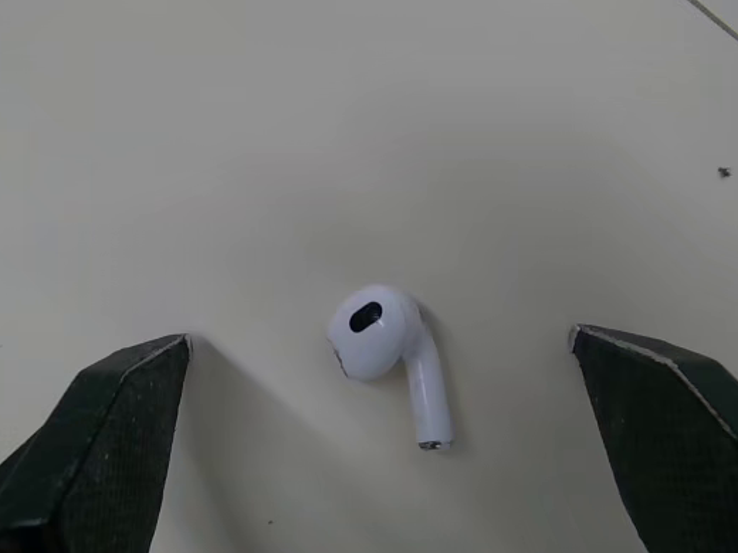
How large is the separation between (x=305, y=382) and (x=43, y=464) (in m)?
0.05

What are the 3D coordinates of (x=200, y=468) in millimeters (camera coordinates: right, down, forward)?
(-30, 35, 96)

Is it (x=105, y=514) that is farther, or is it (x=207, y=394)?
(x=207, y=394)

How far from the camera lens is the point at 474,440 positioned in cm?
9.9

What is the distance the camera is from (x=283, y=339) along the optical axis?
4.04 inches

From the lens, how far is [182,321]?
4.06 inches

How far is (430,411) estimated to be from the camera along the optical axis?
96mm

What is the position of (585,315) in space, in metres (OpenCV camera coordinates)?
(0.041, 0.008, 0.107)

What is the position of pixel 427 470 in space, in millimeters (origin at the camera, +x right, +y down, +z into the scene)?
(10, 35, 98)

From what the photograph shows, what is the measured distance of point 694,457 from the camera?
69 mm

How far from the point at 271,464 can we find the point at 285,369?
17mm

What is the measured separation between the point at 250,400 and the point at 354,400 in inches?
0.75

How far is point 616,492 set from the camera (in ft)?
0.32

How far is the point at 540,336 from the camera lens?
0.10 metres

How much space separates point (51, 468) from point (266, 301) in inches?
2.03

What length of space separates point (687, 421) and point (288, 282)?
0.07 m

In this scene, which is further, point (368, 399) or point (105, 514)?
point (368, 399)

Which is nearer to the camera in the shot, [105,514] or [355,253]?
[105,514]

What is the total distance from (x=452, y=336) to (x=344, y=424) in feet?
0.08

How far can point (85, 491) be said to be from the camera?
0.06 m

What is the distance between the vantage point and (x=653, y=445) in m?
0.08
